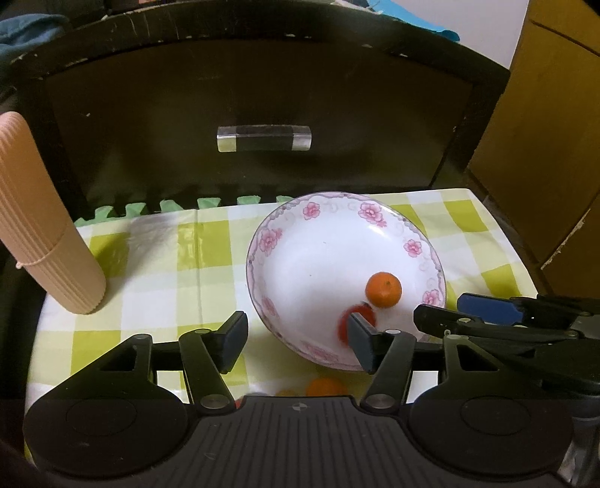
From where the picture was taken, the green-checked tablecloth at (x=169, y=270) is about 9.7 in away.
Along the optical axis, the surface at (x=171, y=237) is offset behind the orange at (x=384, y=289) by 1.4 in.
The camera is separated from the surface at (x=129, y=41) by 5.8 in.
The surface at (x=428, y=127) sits 10.6 in from the camera.
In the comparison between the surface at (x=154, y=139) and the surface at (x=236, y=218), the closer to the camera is the surface at (x=154, y=139).
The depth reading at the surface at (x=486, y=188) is 29.1 in.
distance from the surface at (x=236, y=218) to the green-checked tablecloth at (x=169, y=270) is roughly 3.5 in
